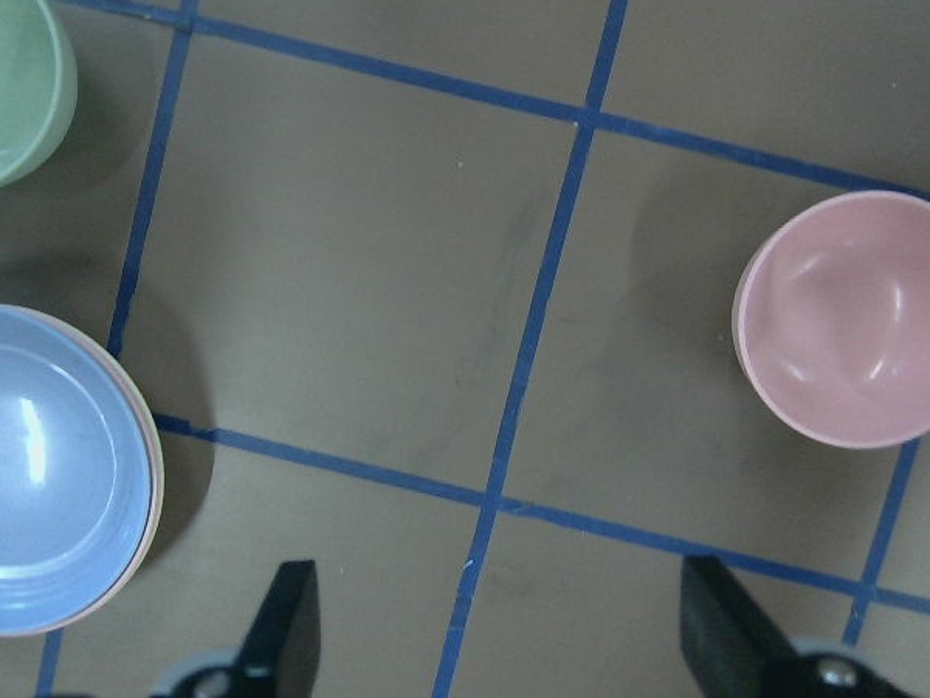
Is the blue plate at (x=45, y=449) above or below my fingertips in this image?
The blue plate at (x=45, y=449) appears above the fingertips in the image.
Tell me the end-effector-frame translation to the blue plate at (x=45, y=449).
Using the gripper's own axes, the move from the fingertips to the blue plate at (x=45, y=449) is 25.8 cm to the left, 4.9 cm down and 27.8 cm forward.
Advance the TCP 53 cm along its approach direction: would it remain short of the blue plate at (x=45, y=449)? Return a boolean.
false
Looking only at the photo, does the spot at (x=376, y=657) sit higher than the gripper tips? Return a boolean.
False.
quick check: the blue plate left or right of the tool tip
With the gripper as reference, the blue plate sits to the left.
